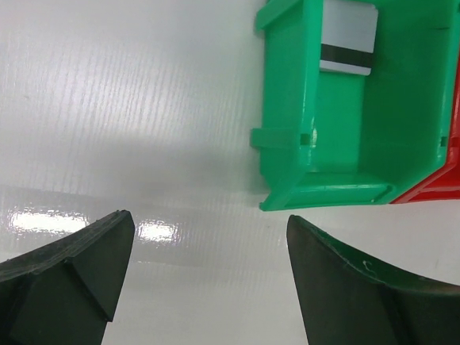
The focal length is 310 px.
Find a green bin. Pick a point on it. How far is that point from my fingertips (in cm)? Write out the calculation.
Where the fingertips would meet: pixel (208, 218), depth ≈ 15.0 cm
Green bin: pixel (343, 139), depth ≈ 28.1 cm
Ahead = object depth − fingertip depth = 28.1 − 15.0 = 13.1 cm
Right of the fingertips ≈ 11.8 cm
Down from the fingertips ≈ -5.7 cm
Total distance = √(ahead² + right² + down²) = √(13.1² + 11.8² + (-5.7)²) = 18.5 cm
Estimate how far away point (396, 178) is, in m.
0.250
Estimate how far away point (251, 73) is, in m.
0.254
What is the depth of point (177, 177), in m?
0.249
